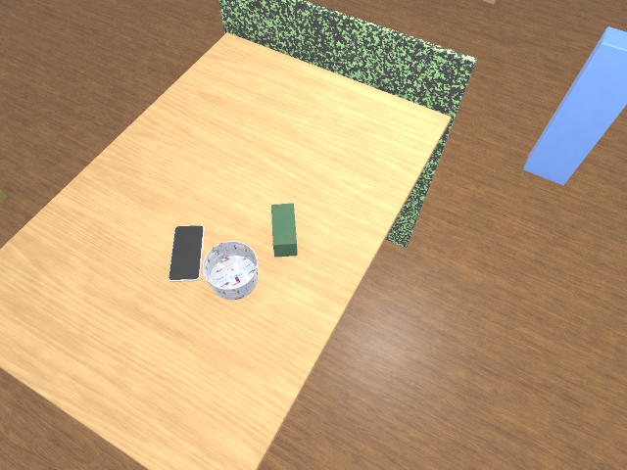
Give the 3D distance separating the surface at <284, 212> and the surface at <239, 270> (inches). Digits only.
7.0
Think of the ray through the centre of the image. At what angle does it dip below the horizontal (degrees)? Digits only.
59
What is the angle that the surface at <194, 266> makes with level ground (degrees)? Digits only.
1
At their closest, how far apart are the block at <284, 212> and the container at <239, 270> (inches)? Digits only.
1.9
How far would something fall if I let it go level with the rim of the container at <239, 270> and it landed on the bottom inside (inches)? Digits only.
2.4
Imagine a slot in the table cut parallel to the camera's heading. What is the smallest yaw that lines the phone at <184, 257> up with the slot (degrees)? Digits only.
4
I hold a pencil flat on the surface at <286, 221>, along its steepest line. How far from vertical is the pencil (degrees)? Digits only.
90
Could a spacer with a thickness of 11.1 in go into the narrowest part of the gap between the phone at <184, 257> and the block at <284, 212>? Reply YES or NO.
NO
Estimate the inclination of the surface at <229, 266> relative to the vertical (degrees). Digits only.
90
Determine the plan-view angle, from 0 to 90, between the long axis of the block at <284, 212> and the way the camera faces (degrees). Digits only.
6
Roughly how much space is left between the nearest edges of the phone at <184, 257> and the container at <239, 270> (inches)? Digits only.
0.9
